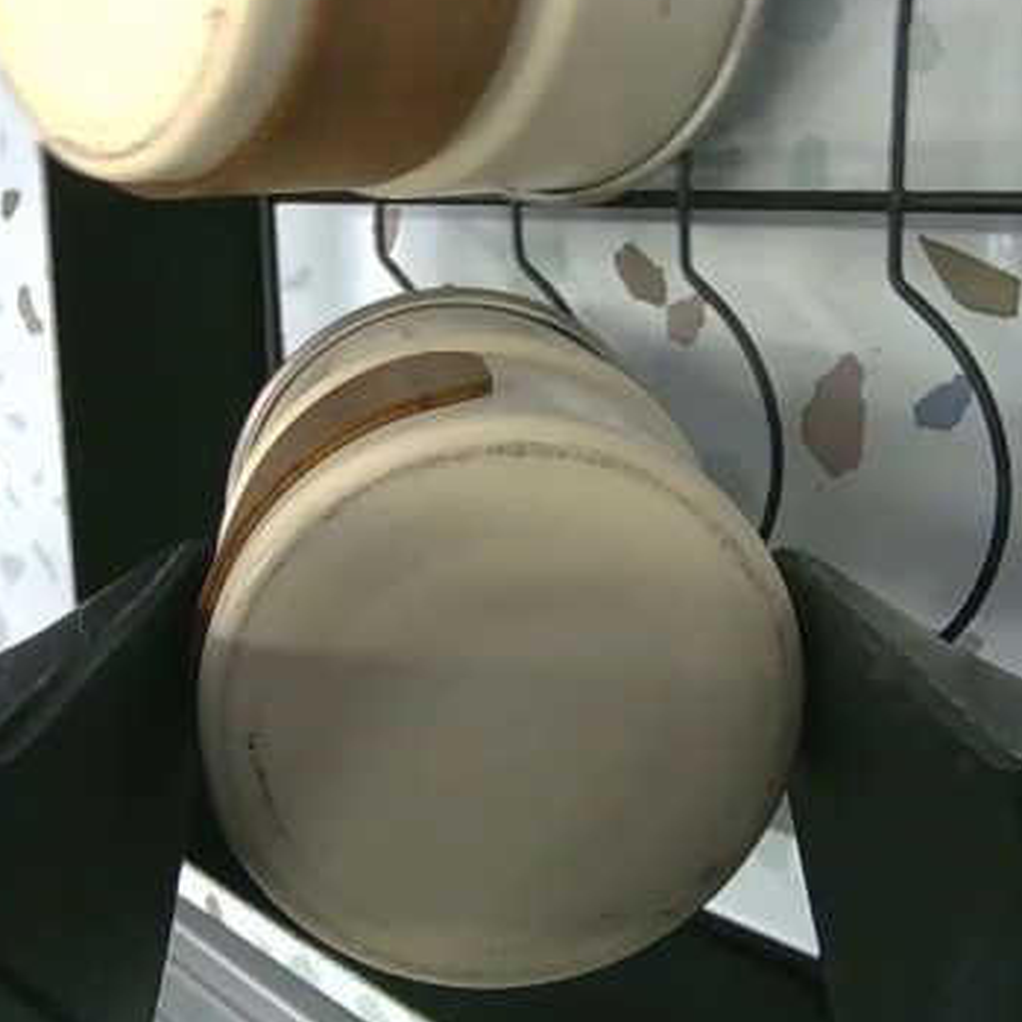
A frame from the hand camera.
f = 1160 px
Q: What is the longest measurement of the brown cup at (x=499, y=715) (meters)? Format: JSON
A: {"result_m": 0.092}
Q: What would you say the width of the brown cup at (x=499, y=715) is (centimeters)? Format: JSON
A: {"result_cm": 6.1}
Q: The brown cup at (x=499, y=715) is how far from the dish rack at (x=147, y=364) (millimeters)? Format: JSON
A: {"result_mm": 142}
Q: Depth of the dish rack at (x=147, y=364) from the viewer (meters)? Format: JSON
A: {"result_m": 0.231}
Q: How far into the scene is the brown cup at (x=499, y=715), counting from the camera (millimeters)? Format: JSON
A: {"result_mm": 115}
